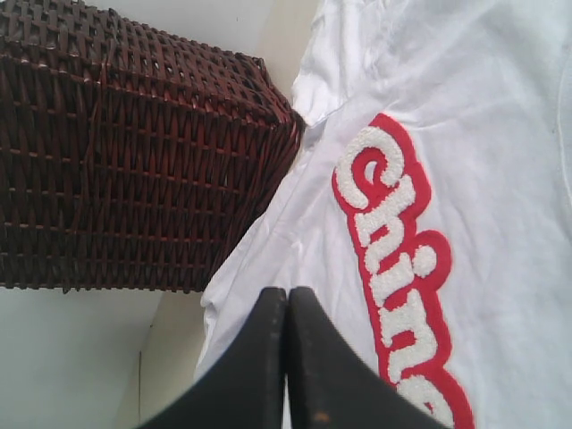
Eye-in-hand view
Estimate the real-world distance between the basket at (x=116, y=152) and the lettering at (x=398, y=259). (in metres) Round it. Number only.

0.29

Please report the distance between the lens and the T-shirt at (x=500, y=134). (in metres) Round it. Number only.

0.25

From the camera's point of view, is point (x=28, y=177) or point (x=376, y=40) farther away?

point (x=28, y=177)

